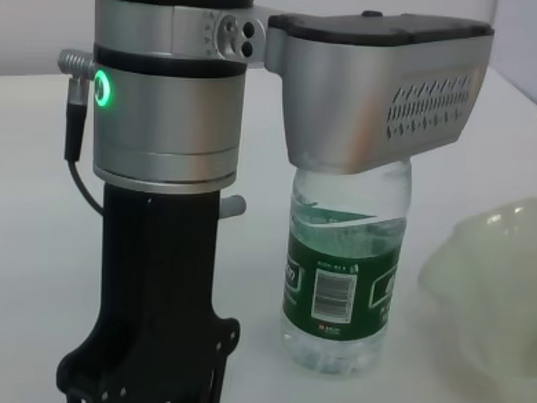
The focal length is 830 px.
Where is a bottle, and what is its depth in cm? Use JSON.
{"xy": [347, 218], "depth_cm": 40.9}
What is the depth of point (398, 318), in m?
0.514
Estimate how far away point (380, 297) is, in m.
0.437
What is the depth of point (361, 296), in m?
0.430
